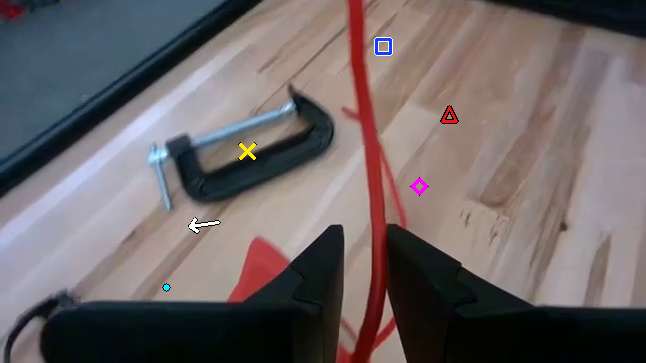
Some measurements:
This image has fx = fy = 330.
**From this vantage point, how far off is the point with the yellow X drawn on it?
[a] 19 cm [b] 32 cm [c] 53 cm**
[b] 32 cm

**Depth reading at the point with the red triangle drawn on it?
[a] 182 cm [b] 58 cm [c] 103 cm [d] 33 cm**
[d] 33 cm

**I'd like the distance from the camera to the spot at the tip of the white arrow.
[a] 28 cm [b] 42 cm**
[a] 28 cm

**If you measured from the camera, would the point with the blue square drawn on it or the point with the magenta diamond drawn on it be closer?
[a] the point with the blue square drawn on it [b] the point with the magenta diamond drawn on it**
[b] the point with the magenta diamond drawn on it

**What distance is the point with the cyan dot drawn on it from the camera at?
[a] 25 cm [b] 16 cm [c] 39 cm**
[a] 25 cm

